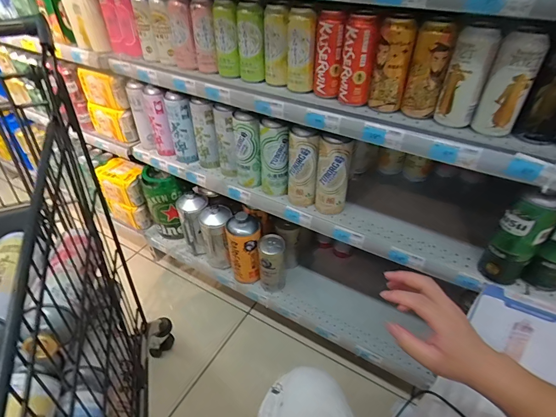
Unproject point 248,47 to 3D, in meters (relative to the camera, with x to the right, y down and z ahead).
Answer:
(-0.068, -0.370, 0.784)

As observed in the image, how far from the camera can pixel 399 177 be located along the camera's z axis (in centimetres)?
100.7

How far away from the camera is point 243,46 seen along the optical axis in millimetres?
789

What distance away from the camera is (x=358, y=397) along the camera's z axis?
110.6 cm

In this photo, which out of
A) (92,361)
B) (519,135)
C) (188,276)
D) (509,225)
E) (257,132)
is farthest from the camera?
(188,276)

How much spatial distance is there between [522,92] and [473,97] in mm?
65

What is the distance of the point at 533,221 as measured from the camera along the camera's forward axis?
0.601 meters

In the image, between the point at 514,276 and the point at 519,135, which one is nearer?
the point at 519,135

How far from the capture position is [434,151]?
618 mm

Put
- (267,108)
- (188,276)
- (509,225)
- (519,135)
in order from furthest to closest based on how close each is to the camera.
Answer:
(188,276), (267,108), (509,225), (519,135)

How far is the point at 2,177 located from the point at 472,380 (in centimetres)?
76.2

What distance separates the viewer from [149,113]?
1.081m

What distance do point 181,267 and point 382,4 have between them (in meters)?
1.237

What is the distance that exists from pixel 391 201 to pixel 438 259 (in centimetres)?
22.6

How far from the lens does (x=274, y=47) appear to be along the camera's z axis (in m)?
0.760

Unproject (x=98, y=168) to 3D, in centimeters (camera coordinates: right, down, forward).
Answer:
(-71.3, -16.0, 136.0)

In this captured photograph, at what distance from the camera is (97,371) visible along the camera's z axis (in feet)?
1.669

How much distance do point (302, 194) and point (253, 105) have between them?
0.255 metres

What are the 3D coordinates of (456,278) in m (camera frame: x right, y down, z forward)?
(0.397, 0.154, 0.758)

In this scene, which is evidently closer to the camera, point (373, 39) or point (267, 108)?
point (373, 39)

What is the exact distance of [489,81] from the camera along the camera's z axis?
0.541 metres

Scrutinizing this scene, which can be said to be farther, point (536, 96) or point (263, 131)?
point (263, 131)

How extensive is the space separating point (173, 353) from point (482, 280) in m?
1.002
